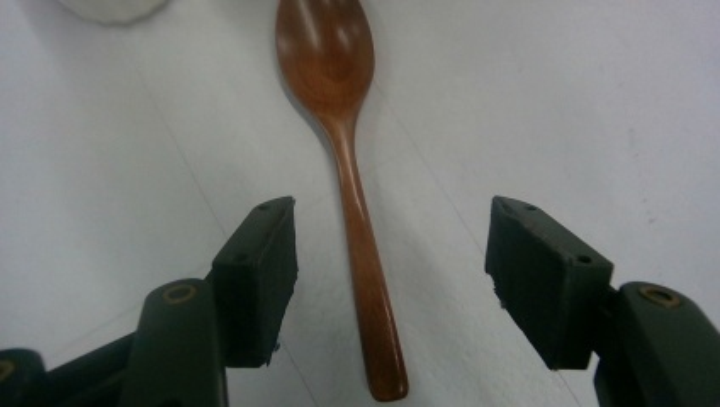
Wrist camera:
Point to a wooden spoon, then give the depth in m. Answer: 343,160, 0.160 m
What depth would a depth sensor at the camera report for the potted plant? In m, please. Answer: There isn't a potted plant in this view.
